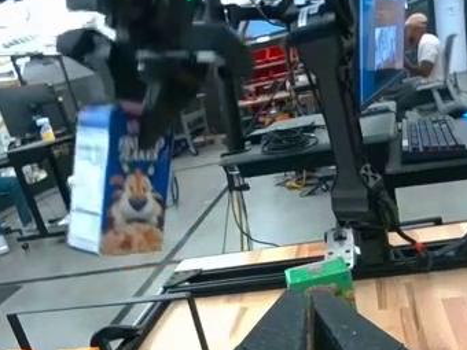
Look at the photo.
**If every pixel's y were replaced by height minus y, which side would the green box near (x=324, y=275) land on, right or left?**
Right.

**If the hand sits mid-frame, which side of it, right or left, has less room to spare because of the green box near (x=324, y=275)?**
Right.

